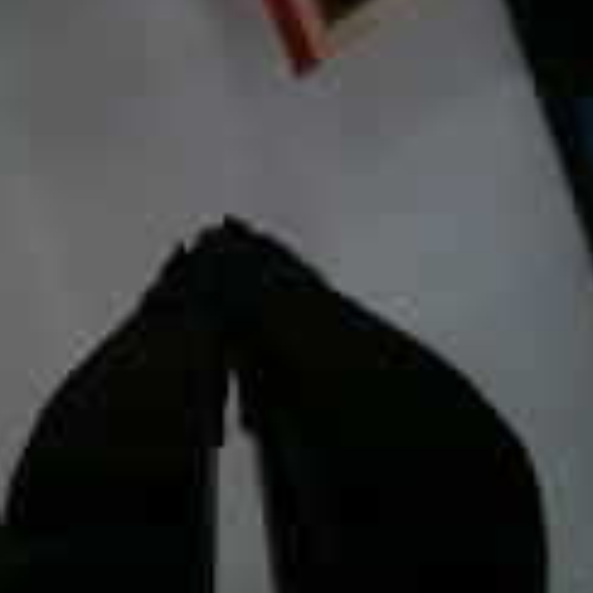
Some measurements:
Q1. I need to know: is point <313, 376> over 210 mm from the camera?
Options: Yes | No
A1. No

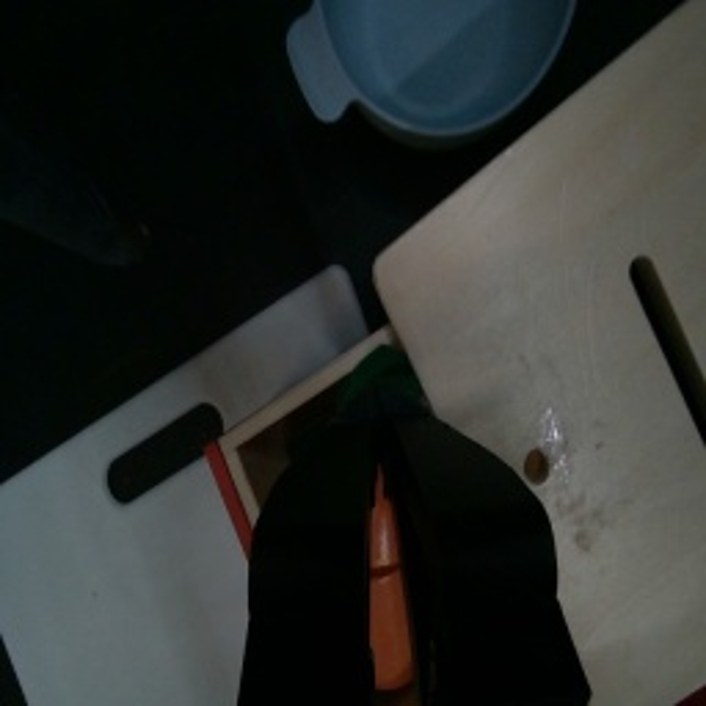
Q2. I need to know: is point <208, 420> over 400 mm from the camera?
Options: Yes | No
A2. No

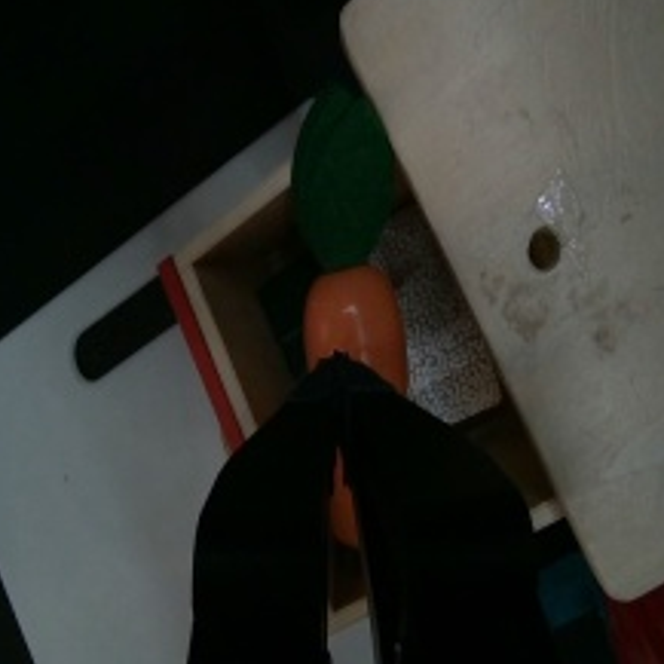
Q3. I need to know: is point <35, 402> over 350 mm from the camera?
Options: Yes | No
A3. No

